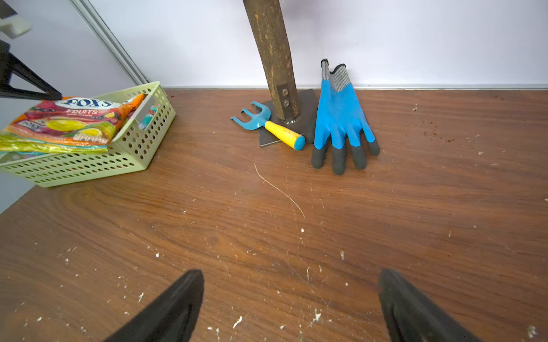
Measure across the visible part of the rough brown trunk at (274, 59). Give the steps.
Actual span: about 5.0 cm
Opposite edges: (262, 63), (290, 54)
Apparent span = sqrt((290 - 262)^2 + (63 - 54)^2) = 29 px
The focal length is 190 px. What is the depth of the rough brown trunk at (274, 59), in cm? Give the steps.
Distance from the camera = focal length * actual span / apparent span = 190 * 5.0 / 29 = 32.8 cm
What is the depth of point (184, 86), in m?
0.635
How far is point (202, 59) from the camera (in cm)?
53.8
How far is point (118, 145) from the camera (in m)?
0.358
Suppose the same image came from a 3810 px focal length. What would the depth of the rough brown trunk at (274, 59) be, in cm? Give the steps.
Distance from the camera = focal length * actual span / apparent span = 3810 * 5.0 / 29 = 656.9 cm
